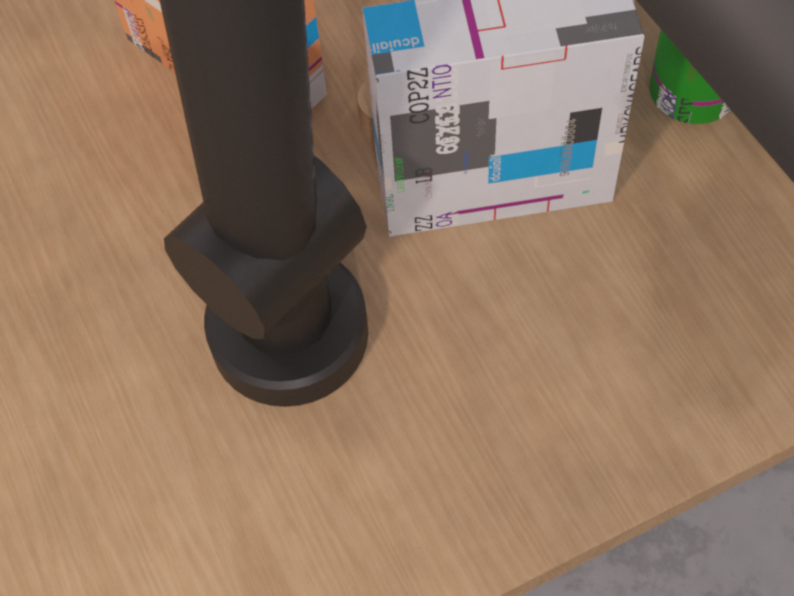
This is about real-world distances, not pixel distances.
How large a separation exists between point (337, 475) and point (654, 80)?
371 millimetres

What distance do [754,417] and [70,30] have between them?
23.39 inches

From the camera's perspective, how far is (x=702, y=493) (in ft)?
2.765

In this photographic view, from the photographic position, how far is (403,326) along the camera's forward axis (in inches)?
35.45

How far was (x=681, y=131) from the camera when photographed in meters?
0.968

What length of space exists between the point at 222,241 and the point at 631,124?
370mm

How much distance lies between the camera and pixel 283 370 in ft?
2.787

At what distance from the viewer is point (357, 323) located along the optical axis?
86.3 centimetres

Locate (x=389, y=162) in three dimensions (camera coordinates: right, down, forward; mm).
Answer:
(-5, -88, 854)

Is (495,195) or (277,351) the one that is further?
(495,195)

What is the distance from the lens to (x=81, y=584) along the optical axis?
82.3cm

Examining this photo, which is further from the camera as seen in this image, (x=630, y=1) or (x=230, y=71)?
(x=630, y=1)

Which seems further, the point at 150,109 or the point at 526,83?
the point at 150,109

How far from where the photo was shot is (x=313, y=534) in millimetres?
833

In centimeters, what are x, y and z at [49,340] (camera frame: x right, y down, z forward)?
(-23.9, 2.9, 90.6)

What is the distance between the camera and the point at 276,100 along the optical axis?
60.9 centimetres

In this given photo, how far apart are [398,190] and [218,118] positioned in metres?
0.283
